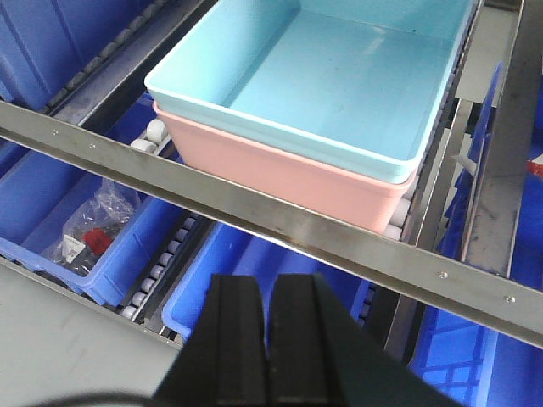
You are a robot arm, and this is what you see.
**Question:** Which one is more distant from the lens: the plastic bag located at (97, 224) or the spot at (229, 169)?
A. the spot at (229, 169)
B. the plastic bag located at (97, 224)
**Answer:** B

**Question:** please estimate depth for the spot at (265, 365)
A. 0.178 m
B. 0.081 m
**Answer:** B

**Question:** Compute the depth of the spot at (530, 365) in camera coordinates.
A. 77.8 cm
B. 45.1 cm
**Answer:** A

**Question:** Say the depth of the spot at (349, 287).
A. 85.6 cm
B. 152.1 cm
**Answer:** A

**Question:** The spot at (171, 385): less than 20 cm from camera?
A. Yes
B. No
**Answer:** A

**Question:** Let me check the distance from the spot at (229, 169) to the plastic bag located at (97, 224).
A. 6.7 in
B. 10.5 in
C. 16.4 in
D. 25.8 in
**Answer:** D

